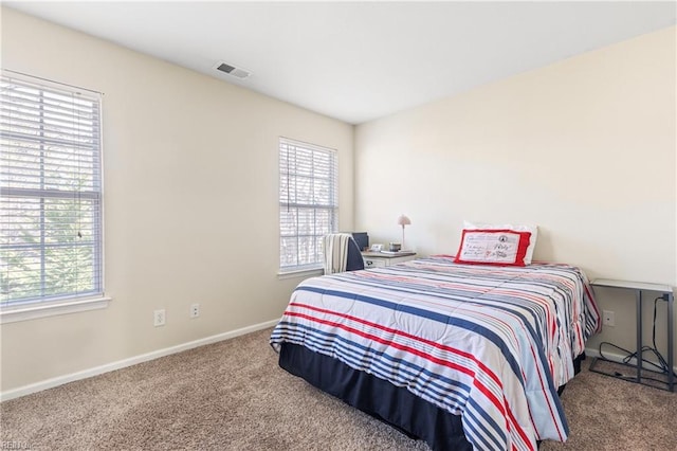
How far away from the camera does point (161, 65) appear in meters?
2.65

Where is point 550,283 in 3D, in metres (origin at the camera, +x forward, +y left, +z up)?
(1.98, -1.29, -0.35)

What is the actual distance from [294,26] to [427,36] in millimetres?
948

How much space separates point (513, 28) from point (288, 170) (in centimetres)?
236

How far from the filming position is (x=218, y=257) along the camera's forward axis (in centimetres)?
302

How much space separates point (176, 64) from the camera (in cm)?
271

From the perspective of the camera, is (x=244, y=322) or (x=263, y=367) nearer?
(x=263, y=367)

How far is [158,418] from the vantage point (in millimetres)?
1793

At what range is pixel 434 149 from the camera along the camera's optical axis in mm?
3592

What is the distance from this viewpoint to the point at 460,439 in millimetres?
1271

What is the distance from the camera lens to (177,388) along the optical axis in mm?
2127

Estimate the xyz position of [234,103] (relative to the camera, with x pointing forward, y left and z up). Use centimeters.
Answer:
(311, 100, 117)

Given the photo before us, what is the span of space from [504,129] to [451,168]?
23.9 inches

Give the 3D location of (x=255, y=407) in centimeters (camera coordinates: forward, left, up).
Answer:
(191, 49, -106)

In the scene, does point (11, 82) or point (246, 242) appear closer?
point (11, 82)

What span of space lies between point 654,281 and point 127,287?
12.7 ft

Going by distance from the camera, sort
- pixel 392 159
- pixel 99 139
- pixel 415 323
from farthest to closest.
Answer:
pixel 392 159 → pixel 99 139 → pixel 415 323

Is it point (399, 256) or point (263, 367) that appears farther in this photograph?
point (399, 256)

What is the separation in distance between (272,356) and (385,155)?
8.66 feet

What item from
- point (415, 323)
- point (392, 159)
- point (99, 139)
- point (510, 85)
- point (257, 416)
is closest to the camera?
point (415, 323)

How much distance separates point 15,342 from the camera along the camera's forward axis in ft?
6.61

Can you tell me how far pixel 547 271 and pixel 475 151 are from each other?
4.65 ft

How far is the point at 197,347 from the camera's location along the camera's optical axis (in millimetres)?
2830
